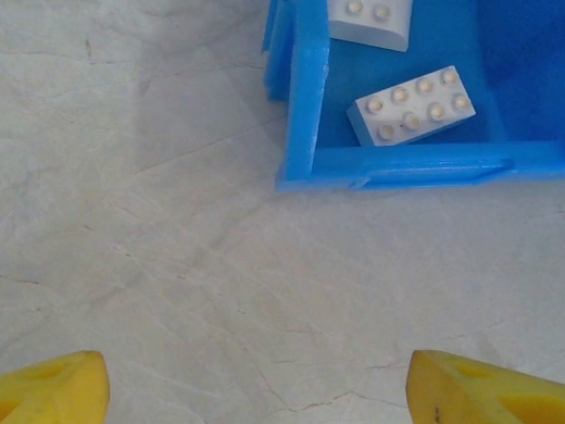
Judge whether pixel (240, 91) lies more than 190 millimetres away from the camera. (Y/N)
Y
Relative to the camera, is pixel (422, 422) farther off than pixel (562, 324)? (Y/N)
N
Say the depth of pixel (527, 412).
73 millimetres
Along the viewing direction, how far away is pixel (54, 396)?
68 millimetres
